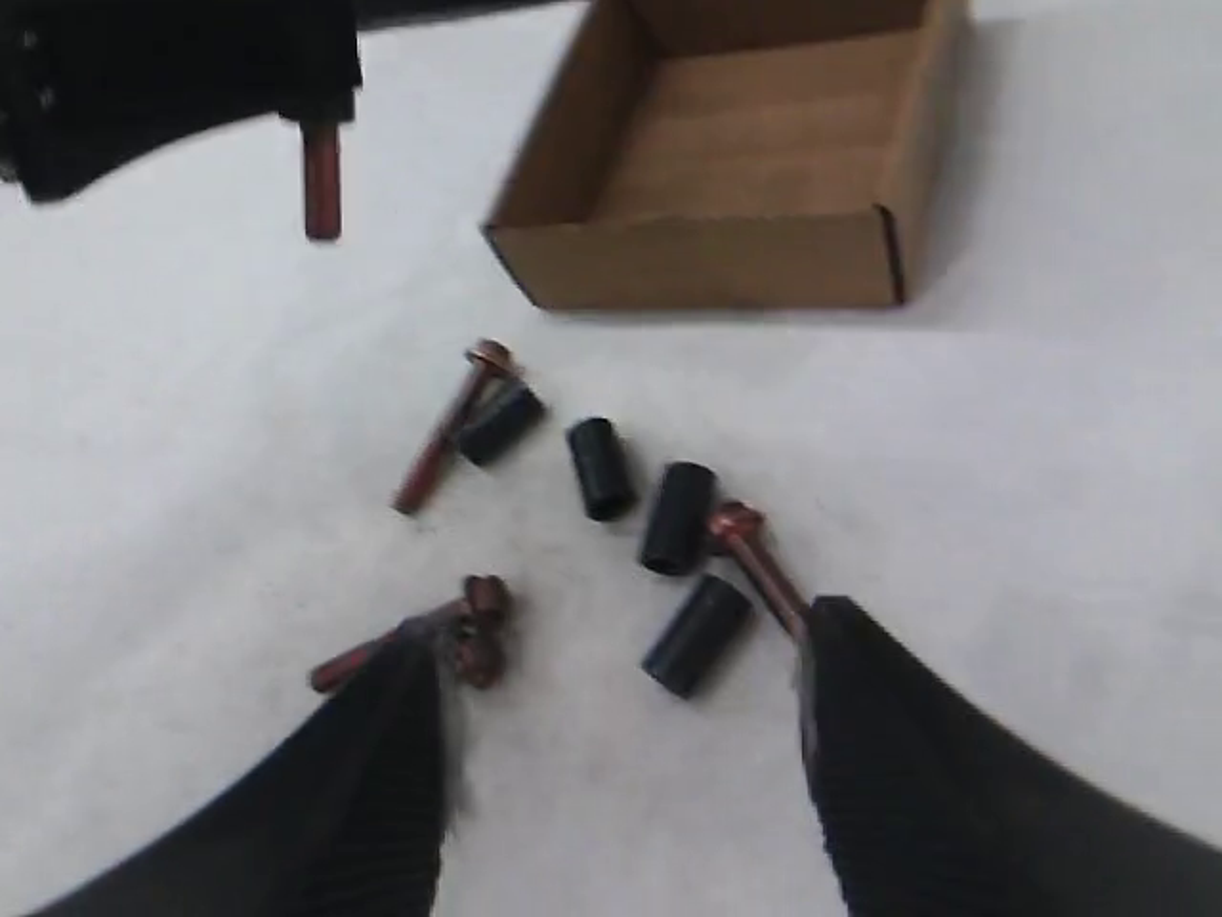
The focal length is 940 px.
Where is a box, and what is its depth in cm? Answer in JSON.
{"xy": [732, 153], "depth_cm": 38.0}
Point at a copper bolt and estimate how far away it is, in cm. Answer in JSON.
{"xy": [319, 138], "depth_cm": 24.0}
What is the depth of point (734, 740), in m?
0.261
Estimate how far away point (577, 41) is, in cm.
37.5
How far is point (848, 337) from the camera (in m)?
0.318
